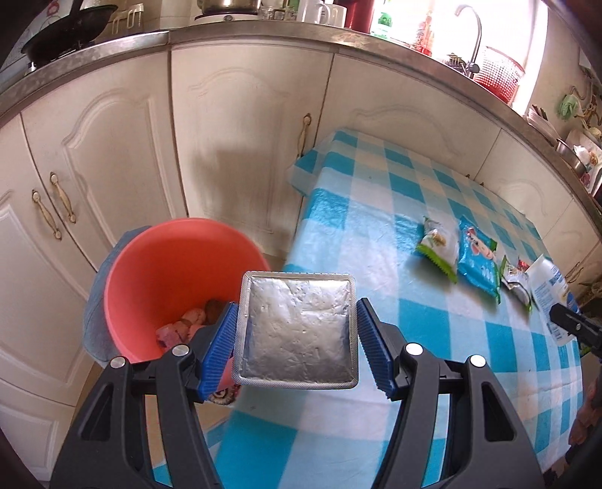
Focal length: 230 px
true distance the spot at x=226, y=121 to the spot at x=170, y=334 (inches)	19.7
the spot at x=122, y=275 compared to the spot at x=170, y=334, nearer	spot at x=122, y=275
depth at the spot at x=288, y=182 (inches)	23.7
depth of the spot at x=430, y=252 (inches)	7.6
